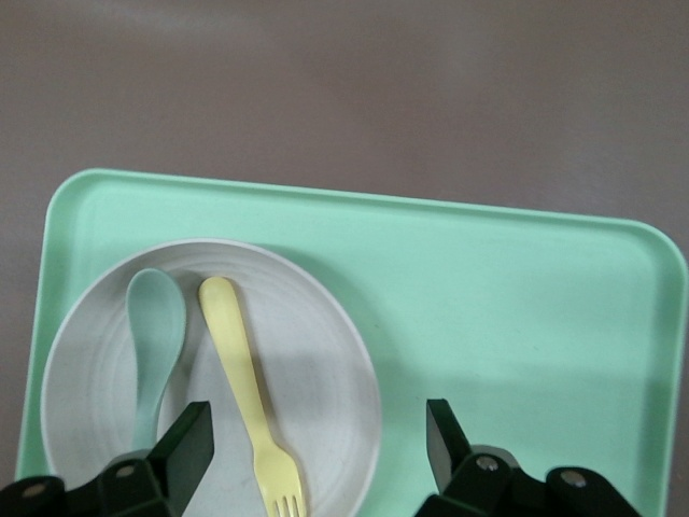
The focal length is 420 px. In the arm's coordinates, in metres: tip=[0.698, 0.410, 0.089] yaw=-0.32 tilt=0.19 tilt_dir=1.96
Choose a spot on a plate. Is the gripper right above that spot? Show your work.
Plate: pixel (314, 366)
Spot straight below the gripper: (344, 367)
Offset right in the picture ≈ -0.019 m
Offset up in the picture ≈ -0.001 m
Picture right, in the arm's axes = (cos(yaw), sin(yaw)) = (cos(-0.32), sin(-0.32)) = (0.949, -0.315)
Picture up, in the arm's axes = (-sin(yaw), cos(yaw)) = (0.315, 0.949)
Move = offset right × picture right + offset up × picture up = -0.019 × (0.949, -0.315) + (-0.001) × (0.315, 0.949) = (-0.018, 0.005) m
Goal = tip + move = (0.698, 0.410) + (-0.018, 0.005) = (0.680, 0.415) m
Length of the move = √((-0.018)² + 0.005²) = 0.019 m
Lined up (within 0.02 m)? 0.019 < 0.02, so yes
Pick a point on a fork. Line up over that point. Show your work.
Fork: pixel (276, 471)
Spot straight below the gripper: (344, 367)
Offset right in the picture ≈ -0.040 m
Offset up in the picture ≈ -0.060 m
Picture right, in the arm's axes = (cos(yaw), sin(yaw)) = (cos(-0.32), sin(-0.32)) = (0.949, -0.315)
Picture up, in the arm's axes = (-sin(yaw), cos(yaw)) = (0.315, 0.949)
Move = offset right × picture right + offset up × picture up = -0.040 × (0.949, -0.315) + (-0.060) × (0.315, 0.949) = (-0.057, -0.044) m
Goal = tip + move = (0.698, 0.410) + (-0.057, -0.044) = (0.641, 0.366) m
Length of the move = √((-0.057)² + (-0.044)²) = 0.072 m
Lined up already (within 0.02 m)? 0.072 ≥ 0.02, so no
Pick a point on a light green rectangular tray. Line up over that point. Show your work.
Light green rectangular tray: pixel (539, 320)
Spot straight below the gripper: (344, 367)
Offset right in the picture ≈ 0.112 m
Offset up in the picture ≈ 0.027 m
Picture right, in the arm's axes = (cos(yaw), sin(yaw)) = (cos(-0.32), sin(-0.32)) = (0.949, -0.315)
Picture up, in the arm's axes = (-sin(yaw), cos(yaw)) = (0.315, 0.949)
Move = offset right × picture right + offset up × picture up = 0.112 × (0.949, -0.315) + 0.027 × (0.315, 0.949) = (0.115, -0.010) m
Goal = tip + move = (0.698, 0.410) + (0.115, -0.010) = (0.813, 0.400) m
Length of the move = √(0.115² + (-0.010)²) = 0.115 m
Lined up already (within 0.02 m)? 0.115 ≥ 0.02, so no
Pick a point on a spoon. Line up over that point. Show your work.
Spoon: pixel (156, 309)
Spot straight below the gripper: (344, 367)
Offset right in the picture ≈ -0.106 m
Offset up in the picture ≈ 0.036 m
Picture right, in the arm's axes = (cos(yaw), sin(yaw)) = (cos(-0.32), sin(-0.32)) = (0.949, -0.315)
Picture up, in the arm's axes = (-sin(yaw), cos(yaw)) = (0.315, 0.949)
Move = offset right × picture right + offset up × picture up = -0.106 × (0.949, -0.315) + 0.036 × (0.315, 0.949) = (-0.089, 0.068) m
Goal = tip + move = (0.698, 0.410) + (-0.089, 0.068) = (0.609, 0.478) m
Length of the move = √((-0.089)² + 0.068²) = 0.112 m
Lined up already (within 0.02 m)? 0.112 ≥ 0.02, so no
